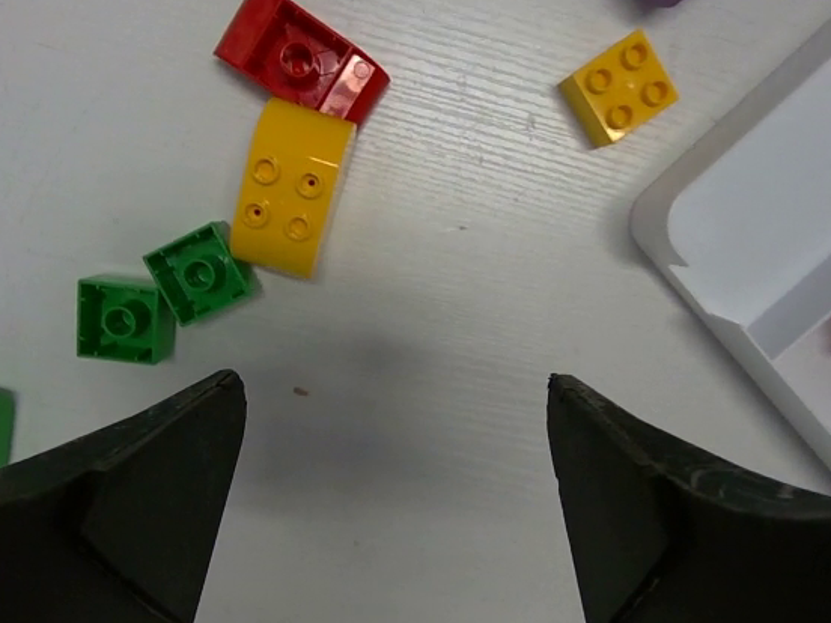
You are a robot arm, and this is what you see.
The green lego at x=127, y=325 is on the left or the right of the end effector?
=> left
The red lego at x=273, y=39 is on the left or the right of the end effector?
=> left
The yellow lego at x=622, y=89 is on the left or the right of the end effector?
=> right
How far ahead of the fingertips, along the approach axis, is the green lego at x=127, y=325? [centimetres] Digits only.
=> 7.1
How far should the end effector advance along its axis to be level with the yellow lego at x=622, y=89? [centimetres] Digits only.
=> 13.2
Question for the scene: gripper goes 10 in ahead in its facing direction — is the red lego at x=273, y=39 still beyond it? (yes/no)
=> no
